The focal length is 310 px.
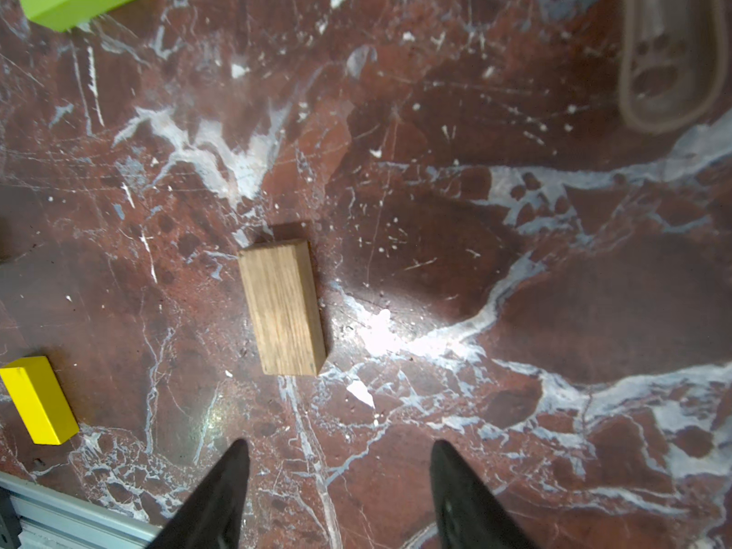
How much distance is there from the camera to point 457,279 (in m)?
0.135

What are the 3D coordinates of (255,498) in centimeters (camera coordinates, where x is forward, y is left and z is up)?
(19.8, 7.4, -13.9)

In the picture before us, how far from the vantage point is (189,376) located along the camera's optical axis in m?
0.180

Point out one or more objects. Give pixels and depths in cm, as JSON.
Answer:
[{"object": "brown wood block", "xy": [282, 307], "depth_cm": 13.9}]

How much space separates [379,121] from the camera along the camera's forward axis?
0.123m

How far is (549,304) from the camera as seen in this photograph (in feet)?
0.432

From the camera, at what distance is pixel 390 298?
143 mm

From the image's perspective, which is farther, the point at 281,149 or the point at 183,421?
the point at 183,421

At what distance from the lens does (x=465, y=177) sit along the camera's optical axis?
12.4 centimetres

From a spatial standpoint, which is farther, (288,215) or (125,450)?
(125,450)

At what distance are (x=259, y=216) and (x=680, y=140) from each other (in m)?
0.157

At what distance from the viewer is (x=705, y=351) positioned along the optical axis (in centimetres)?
12.6

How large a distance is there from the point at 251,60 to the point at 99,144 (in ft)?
0.315

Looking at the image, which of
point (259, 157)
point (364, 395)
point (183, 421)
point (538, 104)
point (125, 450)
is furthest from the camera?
point (125, 450)

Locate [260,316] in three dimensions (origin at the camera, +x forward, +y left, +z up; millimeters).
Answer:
(142, 51, -19)

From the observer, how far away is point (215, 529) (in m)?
0.067

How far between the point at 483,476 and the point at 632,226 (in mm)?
123

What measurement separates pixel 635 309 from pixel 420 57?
0.119 meters
